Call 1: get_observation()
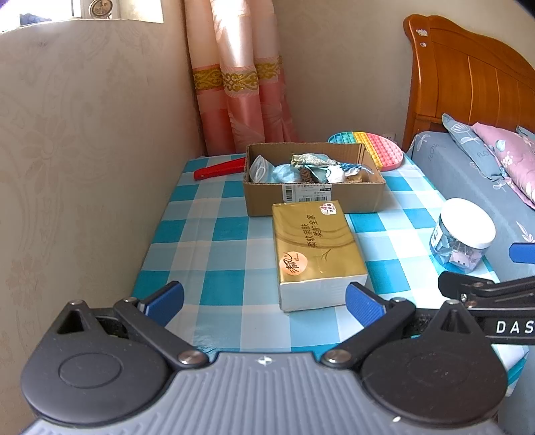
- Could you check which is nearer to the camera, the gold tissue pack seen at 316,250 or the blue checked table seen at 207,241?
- The gold tissue pack, by the look of it.
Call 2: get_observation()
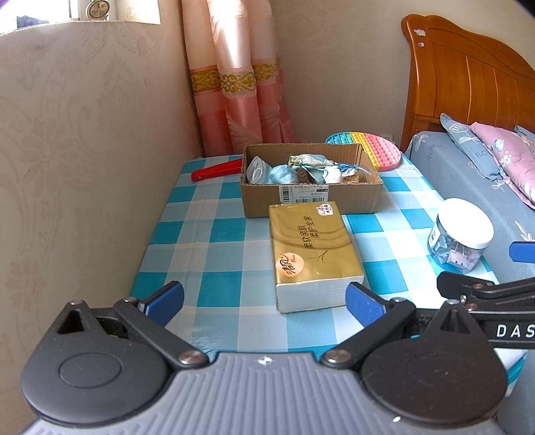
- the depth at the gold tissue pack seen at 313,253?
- 26.7 centimetres.
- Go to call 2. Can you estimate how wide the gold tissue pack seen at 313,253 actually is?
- I'd put it at 9.5 centimetres.
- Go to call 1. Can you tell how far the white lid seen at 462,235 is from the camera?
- 25.5 centimetres.
